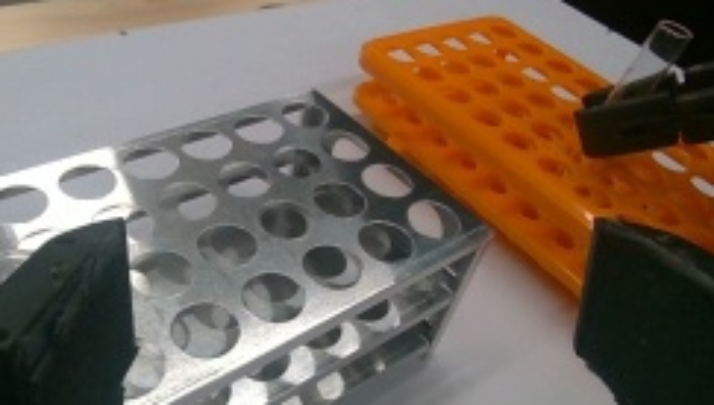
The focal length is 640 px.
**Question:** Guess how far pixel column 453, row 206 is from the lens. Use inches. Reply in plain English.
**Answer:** Pixel column 453, row 206 appears at a camera distance of 9.2 in.

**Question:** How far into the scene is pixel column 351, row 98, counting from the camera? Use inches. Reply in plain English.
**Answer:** Measured from the camera, pixel column 351, row 98 is 16.4 in away.

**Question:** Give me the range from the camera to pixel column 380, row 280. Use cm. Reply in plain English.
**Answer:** Relative to the camera, pixel column 380, row 280 sits at a depth of 19.9 cm.

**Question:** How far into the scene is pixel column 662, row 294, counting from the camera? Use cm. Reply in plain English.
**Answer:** Measured from the camera, pixel column 662, row 294 is 8.5 cm away.

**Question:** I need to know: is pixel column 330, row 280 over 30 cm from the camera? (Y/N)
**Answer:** N

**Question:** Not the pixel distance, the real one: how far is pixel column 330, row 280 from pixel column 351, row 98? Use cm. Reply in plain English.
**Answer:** Pixel column 330, row 280 and pixel column 351, row 98 sit about 23.9 cm from each other.

